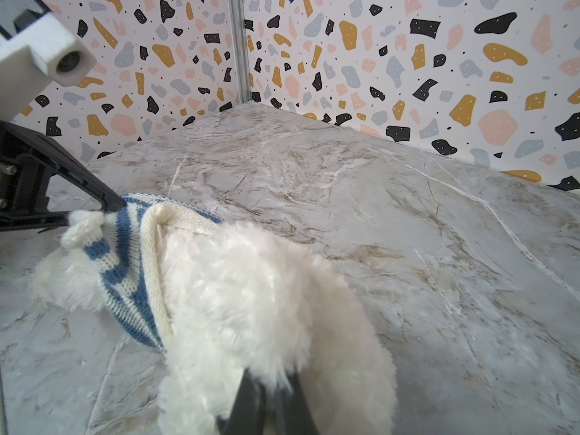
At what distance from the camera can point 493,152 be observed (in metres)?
0.516

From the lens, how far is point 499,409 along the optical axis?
0.220 metres

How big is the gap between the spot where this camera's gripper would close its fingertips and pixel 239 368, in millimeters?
19

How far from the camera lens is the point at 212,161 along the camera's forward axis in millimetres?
526

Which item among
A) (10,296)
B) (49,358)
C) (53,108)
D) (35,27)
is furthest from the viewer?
(53,108)

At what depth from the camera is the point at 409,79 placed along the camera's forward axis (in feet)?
1.795

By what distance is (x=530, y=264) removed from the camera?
0.330m

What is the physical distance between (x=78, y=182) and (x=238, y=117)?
1.996ft

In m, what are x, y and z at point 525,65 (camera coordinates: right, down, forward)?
(0.385, -0.236, 0.437)

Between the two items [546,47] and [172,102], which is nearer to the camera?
[546,47]

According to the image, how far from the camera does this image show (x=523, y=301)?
294 mm

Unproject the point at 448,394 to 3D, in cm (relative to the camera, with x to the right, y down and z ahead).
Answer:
(13.5, 14.3, 22.6)

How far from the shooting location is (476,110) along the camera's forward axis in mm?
503

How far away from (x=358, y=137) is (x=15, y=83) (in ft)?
1.892

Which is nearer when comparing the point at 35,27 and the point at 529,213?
the point at 35,27

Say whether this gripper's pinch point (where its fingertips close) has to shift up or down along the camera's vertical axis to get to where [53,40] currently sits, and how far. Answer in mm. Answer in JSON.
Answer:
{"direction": "up", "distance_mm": 155}

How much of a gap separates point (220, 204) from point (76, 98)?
456 millimetres

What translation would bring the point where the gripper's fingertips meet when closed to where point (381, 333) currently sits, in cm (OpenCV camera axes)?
(10.2, 6.2, 16.7)

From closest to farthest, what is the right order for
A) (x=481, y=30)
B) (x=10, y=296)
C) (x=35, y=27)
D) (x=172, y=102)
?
(x=35, y=27) → (x=10, y=296) → (x=481, y=30) → (x=172, y=102)

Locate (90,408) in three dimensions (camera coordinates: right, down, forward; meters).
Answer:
(-0.179, 0.160, 0.206)

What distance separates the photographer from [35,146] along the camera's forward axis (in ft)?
0.470

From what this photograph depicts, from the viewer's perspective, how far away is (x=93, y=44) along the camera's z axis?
513mm

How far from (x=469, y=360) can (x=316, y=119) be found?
637 millimetres

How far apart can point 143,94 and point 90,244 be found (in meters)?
0.653

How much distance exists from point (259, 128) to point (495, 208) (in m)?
0.513

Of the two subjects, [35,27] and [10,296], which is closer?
[35,27]

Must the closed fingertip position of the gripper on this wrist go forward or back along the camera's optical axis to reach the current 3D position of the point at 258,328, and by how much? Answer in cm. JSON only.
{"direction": "back", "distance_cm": 2.2}
